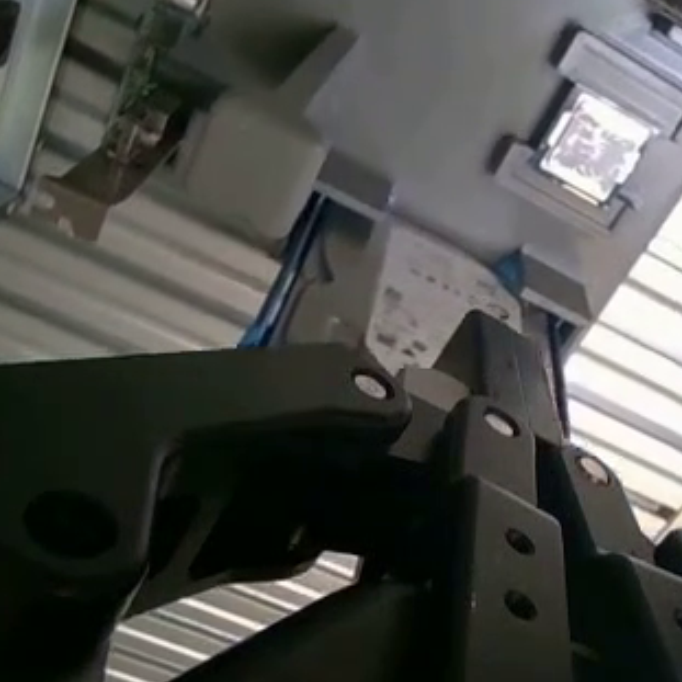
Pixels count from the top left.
- Checking: how far is the square silver processor chip from my camera right now?
- approximately 33.1 centimetres
- width of the square silver processor chip?
- approximately 3.6 centimetres
